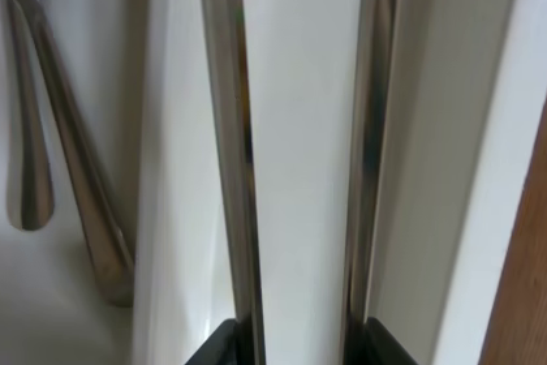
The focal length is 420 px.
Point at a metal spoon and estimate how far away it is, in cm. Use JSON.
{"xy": [35, 193], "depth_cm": 17.3}
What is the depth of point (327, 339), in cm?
19.1
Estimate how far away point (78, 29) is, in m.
0.154
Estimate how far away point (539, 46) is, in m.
0.118
